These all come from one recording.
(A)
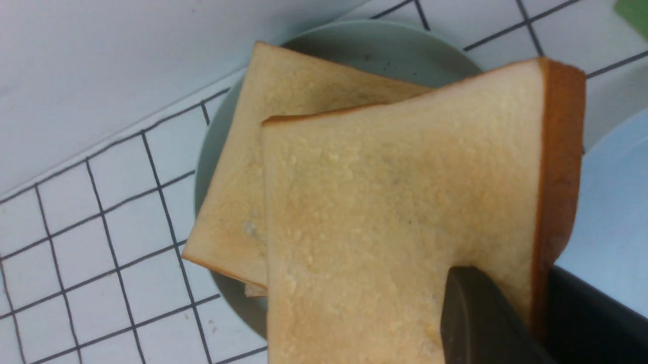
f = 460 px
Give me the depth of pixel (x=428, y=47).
26.2 cm.
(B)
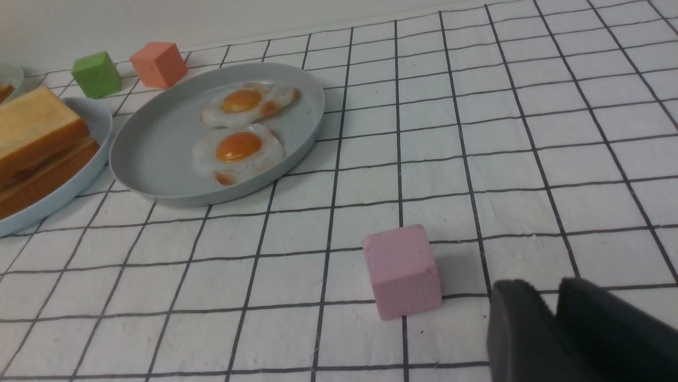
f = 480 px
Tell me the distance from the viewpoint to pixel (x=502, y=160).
34.2 cm.
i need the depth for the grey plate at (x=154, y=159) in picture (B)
41.8 cm.
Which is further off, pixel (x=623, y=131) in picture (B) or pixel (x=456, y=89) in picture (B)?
Pixel (x=456, y=89) in picture (B).
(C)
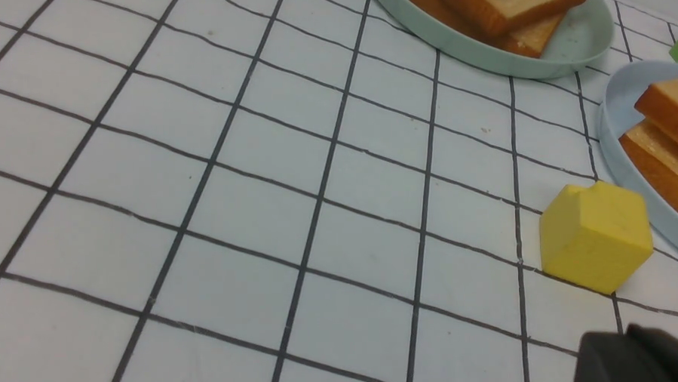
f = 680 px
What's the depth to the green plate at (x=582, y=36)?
47.1 cm.
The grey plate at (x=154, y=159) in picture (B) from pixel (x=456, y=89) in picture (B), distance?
26.8 cm.
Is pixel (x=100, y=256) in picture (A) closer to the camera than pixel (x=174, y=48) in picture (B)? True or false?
True.
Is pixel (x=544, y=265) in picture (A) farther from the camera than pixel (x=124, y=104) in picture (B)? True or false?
False.
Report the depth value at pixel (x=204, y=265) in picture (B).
32.4 cm.
